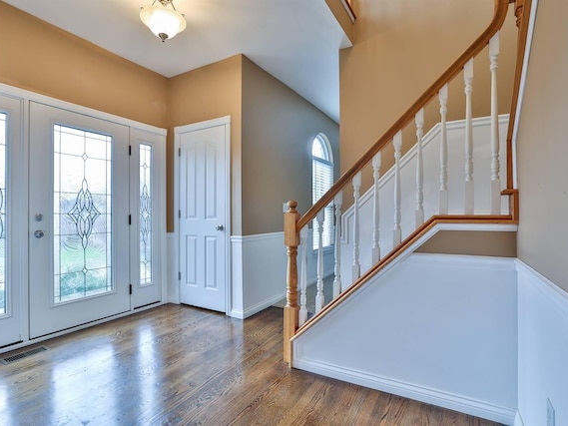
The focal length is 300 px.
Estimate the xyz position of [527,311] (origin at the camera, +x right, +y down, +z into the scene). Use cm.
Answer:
(101, 41, 126)

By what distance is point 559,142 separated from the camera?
2.73 ft

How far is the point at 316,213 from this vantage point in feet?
6.55

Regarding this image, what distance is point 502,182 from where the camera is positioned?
1862mm

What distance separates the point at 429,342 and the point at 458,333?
0.16m

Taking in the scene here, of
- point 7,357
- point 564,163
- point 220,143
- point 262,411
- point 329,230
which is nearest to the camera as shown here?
point 564,163

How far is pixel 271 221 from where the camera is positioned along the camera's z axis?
11.5ft

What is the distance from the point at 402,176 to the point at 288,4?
5.27 feet

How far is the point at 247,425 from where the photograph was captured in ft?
4.92

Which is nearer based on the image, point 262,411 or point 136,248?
point 262,411

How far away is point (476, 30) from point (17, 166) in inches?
151

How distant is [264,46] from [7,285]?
9.71 feet

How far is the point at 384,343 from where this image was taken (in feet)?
5.82

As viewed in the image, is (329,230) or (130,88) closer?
(130,88)

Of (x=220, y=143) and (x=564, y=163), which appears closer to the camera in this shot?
(x=564, y=163)

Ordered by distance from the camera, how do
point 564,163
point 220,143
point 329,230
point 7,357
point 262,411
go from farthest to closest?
1. point 329,230
2. point 220,143
3. point 7,357
4. point 262,411
5. point 564,163

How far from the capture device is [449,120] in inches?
98.5

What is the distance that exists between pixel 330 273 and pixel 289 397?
322cm

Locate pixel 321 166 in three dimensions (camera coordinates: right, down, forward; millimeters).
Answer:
(622, -772, 4953)

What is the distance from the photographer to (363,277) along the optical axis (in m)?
1.79

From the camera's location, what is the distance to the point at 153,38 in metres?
2.73

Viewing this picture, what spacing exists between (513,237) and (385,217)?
88cm

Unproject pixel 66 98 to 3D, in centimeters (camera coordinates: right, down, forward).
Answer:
(-190, -100, 262)
